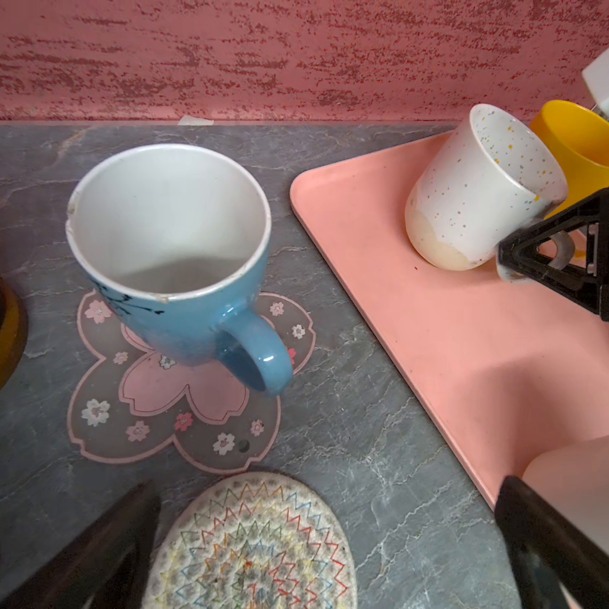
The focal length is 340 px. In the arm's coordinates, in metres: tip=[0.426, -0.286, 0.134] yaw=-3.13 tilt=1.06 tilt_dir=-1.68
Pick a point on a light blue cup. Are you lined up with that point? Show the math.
Light blue cup: pixel (171, 247)
Spot straight below the gripper: (282, 521)
Gap right in the image ≈ -0.078 m
Gap up in the image ≈ 0.125 m
Image right, in the arm's axes = (cos(yaw), sin(yaw)) = (cos(-3.13), sin(-3.13)) = (-1.000, -0.012)
Image up, in the arm's axes = (-sin(yaw), cos(yaw)) = (0.012, -1.000)
Move = gap right × image right + gap up × image up = -0.078 × (-1.000, -0.012) + 0.125 × (0.012, -1.000) = (0.080, -0.124) m
New position = tip + move = (0.426, -0.286) + (0.080, -0.124) = (0.506, -0.410) m
Distance to move = √(0.080² + (-0.124)²) = 0.148 m
Lined up (within 0.02 m)? 0.148 ≥ 0.02, so no
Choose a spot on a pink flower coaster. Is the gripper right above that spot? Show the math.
Pink flower coaster: pixel (161, 411)
Spot straight below the gripper: (282, 521)
Gap right in the image ≈ -0.075 m
Gap up in the image ≈ 0.053 m
Image right, in the arm's axes = (cos(yaw), sin(yaw)) = (cos(-3.13), sin(-3.13)) = (-1.000, -0.012)
Image up, in the arm's axes = (-sin(yaw), cos(yaw)) = (0.012, -1.000)
Move = gap right × image right + gap up × image up = -0.075 × (-1.000, -0.012) + 0.053 × (0.012, -1.000) = (0.076, -0.052) m
New position = tip + move = (0.426, -0.286) + (0.076, -0.052) = (0.502, -0.338) m
Distance to move = √(0.076² + (-0.052)²) = 0.092 m
Lined up (within 0.02 m)? 0.092 ≥ 0.02, so no
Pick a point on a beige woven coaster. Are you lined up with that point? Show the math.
Beige woven coaster: pixel (251, 543)
Spot straight below the gripper: (282, 521)
Gap right in the image ≈ -0.016 m
Gap up in the image ≈ -0.010 m
Image right, in the arm's axes = (cos(yaw), sin(yaw)) = (cos(-3.13), sin(-3.13)) = (-1.000, -0.012)
Image up, in the arm's axes = (-sin(yaw), cos(yaw)) = (0.012, -1.000)
Move = gap right × image right + gap up × image up = -0.016 × (-1.000, -0.012) + (-0.010) × (0.012, -1.000) = (0.016, 0.010) m
New position = tip + move = (0.426, -0.286) + (0.016, 0.010) = (0.442, -0.276) m
Distance to move = √(0.016² + 0.010²) = 0.019 m
Lined up (within 0.02 m)? 0.019 < 0.02, so yes
